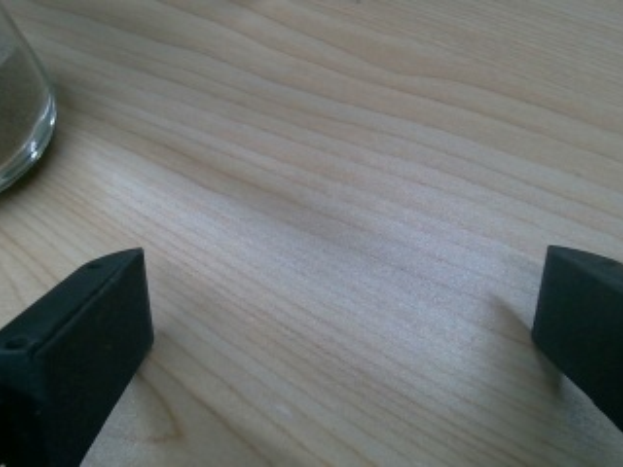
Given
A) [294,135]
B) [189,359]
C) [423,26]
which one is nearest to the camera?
[189,359]

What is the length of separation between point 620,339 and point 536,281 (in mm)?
40

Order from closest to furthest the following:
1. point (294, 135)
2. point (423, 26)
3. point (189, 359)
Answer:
point (189, 359) < point (294, 135) < point (423, 26)

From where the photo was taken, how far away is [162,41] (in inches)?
5.71

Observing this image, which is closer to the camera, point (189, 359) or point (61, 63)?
point (189, 359)

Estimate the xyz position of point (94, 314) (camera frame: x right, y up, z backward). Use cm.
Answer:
(-3.3, -1.2, -6.4)

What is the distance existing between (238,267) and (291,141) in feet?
0.139

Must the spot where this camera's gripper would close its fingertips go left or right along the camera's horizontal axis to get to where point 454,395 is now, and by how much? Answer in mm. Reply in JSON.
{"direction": "right", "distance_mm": 25}

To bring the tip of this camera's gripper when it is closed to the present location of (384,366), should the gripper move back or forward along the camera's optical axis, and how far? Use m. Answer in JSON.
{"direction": "back", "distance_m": 0.018}

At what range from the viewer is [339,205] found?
114mm

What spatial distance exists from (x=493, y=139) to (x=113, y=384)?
11.6 cm

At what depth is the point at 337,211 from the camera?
4.46 inches

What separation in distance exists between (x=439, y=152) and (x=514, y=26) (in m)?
0.066

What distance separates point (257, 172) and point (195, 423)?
6.6 centimetres

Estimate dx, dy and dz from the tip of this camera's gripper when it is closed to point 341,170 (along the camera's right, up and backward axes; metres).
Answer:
(0.003, 0.024, -0.007)

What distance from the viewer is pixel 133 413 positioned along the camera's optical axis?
89 mm

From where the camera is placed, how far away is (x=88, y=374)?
0.206 feet

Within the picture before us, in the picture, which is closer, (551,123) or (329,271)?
(329,271)

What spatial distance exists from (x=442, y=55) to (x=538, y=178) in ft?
0.175

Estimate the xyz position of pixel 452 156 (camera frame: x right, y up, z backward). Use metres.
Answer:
(0.040, 0.022, -0.122)

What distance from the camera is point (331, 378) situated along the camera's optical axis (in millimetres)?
93

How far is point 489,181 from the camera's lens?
118 millimetres

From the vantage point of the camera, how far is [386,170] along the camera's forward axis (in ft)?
0.393

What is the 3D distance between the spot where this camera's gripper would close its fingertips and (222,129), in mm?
51

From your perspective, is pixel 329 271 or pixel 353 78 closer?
pixel 329 271

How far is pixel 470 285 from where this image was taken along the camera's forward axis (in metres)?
0.104

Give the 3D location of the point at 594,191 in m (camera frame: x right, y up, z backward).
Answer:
(0.077, 0.011, -0.117)
